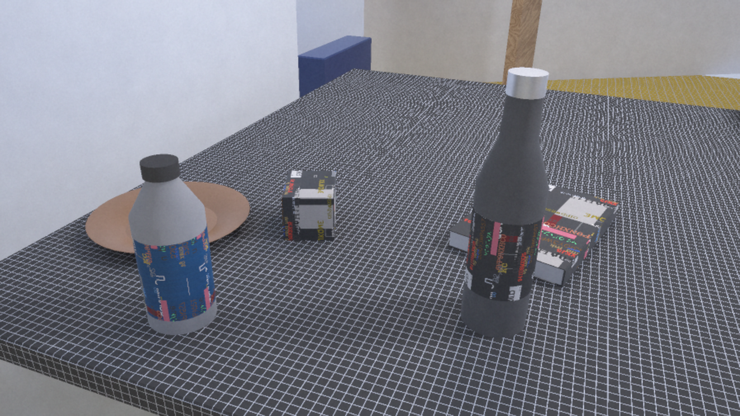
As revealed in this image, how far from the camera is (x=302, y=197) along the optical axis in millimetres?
629

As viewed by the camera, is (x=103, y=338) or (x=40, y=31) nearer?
(x=103, y=338)

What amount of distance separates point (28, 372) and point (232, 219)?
0.47 m

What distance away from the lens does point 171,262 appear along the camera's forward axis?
1.534 feet

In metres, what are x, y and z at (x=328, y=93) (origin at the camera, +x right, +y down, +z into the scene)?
(-0.090, -0.247, 1.220)

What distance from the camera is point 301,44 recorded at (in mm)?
2249

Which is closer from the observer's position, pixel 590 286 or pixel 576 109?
pixel 590 286

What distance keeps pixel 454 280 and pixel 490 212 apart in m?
0.15

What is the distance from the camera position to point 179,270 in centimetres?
47.4

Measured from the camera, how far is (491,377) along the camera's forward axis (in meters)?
0.46

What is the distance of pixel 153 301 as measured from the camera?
0.49 m

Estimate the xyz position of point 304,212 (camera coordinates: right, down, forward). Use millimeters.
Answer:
(-74, 5, 637)

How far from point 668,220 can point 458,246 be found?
29.0cm

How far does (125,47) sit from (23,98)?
20.7 centimetres

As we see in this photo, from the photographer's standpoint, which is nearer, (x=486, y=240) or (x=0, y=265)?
(x=486, y=240)

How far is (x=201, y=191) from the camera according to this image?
737 millimetres

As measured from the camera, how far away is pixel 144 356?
0.48m
